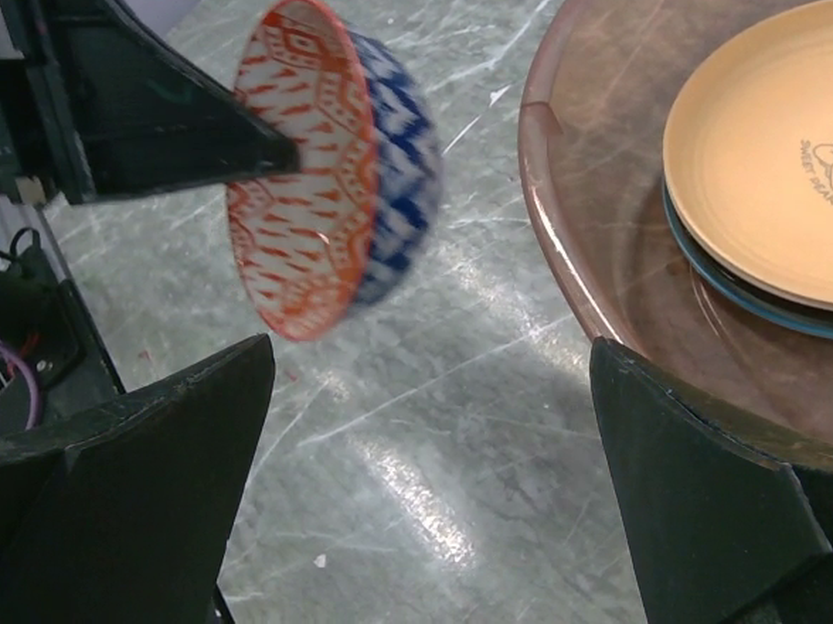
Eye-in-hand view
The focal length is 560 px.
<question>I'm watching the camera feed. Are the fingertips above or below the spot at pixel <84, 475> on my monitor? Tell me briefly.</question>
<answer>The fingertips appear above the spot at pixel <84, 475> in the 2D image.</answer>
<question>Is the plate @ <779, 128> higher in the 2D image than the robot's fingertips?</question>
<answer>Yes.</answer>
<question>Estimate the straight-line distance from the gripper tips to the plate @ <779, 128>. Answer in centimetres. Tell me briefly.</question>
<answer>Estimated at 29.4 cm.</answer>
